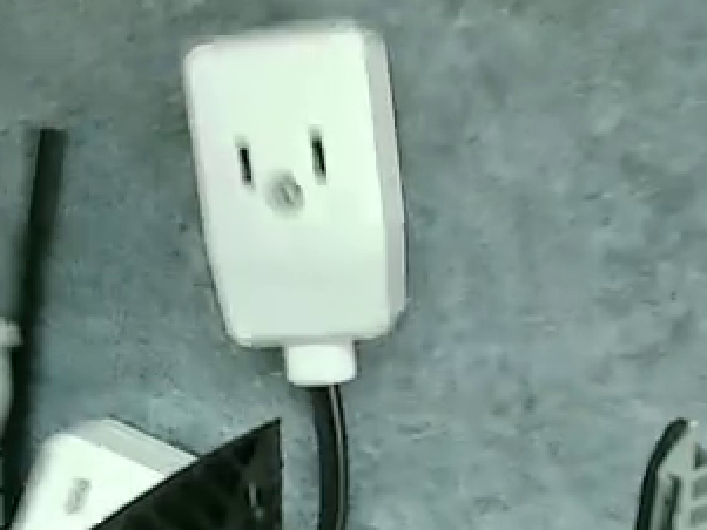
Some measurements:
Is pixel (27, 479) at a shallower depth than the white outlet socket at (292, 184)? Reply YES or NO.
NO

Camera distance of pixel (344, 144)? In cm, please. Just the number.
15.1

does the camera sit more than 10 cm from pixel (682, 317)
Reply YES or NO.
YES

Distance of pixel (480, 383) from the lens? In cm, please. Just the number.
16.7

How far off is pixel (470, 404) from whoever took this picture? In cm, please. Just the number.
16.7

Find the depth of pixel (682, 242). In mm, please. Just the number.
161

